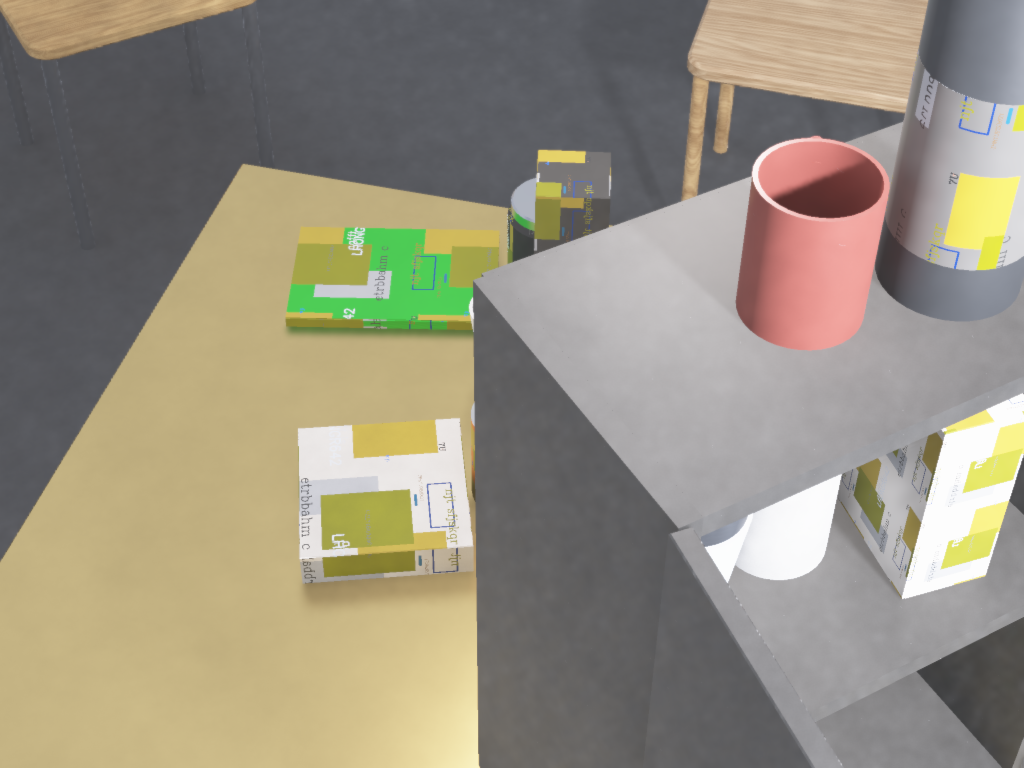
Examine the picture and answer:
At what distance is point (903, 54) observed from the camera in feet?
9.812

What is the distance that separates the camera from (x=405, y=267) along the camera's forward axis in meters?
1.839

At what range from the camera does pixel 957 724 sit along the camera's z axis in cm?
142.3

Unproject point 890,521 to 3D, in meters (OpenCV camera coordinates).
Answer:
(0.260, 0.095, 1.182)

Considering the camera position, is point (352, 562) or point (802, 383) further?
point (352, 562)

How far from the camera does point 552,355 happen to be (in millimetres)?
995

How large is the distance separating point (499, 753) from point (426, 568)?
246mm

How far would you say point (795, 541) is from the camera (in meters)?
1.177

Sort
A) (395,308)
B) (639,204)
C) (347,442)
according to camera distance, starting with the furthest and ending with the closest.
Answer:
1. (639,204)
2. (395,308)
3. (347,442)

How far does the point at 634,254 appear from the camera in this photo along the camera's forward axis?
3.482 ft

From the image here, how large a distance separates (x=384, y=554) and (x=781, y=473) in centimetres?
65.8

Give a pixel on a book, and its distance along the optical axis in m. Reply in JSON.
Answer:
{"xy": [388, 277], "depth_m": 1.827}

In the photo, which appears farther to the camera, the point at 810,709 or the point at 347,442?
the point at 347,442

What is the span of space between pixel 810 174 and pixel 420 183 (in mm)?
2506

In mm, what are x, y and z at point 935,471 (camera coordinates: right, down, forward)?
(271, 56, 1101)

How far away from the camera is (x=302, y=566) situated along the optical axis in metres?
1.527

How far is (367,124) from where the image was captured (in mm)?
3609

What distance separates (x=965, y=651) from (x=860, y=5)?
6.427 feet

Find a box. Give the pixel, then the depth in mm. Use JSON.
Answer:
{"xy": [383, 501], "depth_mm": 1568}
